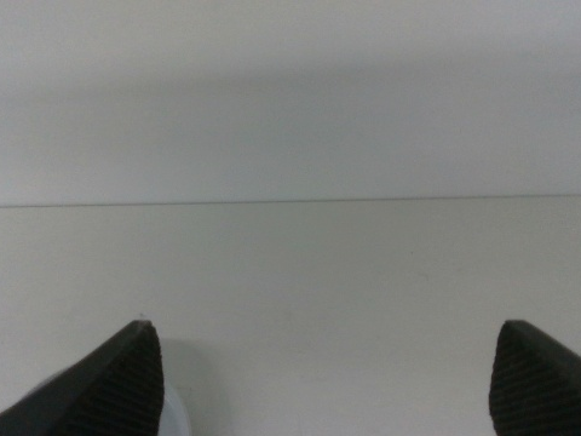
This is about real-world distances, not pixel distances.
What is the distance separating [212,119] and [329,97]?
12.4 centimetres

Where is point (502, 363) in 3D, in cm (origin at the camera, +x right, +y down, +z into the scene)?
(4.4, 3.0, 11.3)

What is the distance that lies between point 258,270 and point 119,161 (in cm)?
21.0

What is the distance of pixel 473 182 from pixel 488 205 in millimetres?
30

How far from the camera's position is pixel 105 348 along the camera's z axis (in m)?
0.103

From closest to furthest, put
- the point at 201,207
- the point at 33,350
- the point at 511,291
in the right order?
1. the point at 511,291
2. the point at 33,350
3. the point at 201,207

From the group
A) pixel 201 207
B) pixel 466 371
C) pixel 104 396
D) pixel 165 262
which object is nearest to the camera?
pixel 104 396

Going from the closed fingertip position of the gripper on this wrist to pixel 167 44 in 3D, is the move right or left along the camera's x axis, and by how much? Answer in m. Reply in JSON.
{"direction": "left", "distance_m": 0.116}

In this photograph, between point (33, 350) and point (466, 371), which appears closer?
point (466, 371)

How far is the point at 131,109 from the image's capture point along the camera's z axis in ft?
1.828

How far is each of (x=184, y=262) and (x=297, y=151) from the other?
0.170 meters

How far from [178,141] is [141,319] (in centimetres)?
18.8

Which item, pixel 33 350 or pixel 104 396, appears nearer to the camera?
pixel 104 396

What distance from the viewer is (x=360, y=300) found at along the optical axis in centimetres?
51.7

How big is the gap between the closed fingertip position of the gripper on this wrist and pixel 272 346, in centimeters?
39.7

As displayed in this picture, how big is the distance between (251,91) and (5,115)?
0.283m

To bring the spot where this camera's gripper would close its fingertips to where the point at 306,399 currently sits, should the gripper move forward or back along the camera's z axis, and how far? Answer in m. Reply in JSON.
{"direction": "forward", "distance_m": 0.346}

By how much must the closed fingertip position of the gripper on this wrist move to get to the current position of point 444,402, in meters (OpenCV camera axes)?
(0.113, 0.114, 0.313)

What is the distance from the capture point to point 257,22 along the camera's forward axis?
17.87 inches

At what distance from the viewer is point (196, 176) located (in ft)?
2.051

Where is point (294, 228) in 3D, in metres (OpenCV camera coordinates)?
(0.005, 0.011, 0.593)

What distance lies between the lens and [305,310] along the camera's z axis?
1.718ft

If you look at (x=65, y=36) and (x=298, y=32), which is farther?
(x=65, y=36)

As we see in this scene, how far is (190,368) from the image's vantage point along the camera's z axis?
1.672 ft

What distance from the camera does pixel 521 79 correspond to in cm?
45.9

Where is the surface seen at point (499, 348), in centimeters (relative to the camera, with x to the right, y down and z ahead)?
(4.4, 2.7, 11.5)

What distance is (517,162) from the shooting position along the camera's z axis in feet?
1.719
